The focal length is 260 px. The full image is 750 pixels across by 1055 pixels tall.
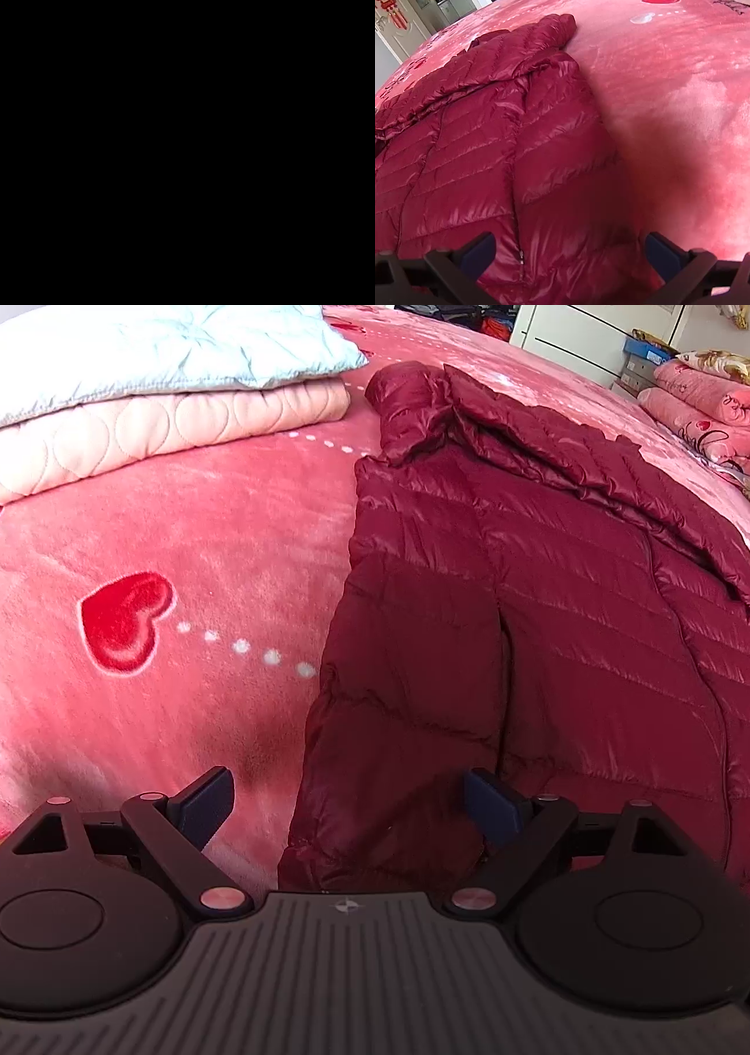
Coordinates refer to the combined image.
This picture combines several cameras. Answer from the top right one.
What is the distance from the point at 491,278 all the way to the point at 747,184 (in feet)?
0.695

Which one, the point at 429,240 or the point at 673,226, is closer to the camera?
the point at 673,226

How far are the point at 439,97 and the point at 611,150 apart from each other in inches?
12.86

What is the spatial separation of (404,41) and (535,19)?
2.453 m

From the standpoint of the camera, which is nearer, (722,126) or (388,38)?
(722,126)

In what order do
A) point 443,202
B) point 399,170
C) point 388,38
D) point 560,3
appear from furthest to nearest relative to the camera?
1. point 388,38
2. point 560,3
3. point 399,170
4. point 443,202

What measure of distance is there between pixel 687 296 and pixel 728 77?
266 mm

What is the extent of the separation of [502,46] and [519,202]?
29.0cm

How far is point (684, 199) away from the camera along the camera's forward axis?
0.181 m

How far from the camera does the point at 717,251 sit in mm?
158

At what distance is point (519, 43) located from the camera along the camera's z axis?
37.5 cm

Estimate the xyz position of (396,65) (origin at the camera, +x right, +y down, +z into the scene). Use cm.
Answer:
(-168.0, -91.6, 218.3)

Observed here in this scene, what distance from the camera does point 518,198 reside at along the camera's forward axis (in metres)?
0.205

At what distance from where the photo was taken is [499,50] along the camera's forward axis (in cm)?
38.9

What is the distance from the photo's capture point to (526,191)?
0.665 ft

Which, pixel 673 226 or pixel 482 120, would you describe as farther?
pixel 482 120

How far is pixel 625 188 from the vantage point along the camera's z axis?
17.6 centimetres

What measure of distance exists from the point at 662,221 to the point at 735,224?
0.192 ft

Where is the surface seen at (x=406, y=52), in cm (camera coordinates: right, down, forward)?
(-163.6, -108.0, 227.9)

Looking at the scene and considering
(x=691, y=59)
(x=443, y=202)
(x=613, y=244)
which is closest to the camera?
(x=613, y=244)

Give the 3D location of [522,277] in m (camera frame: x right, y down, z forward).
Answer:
(-0.031, 0.091, 0.177)

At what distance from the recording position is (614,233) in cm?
15.8

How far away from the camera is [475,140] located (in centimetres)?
29.1
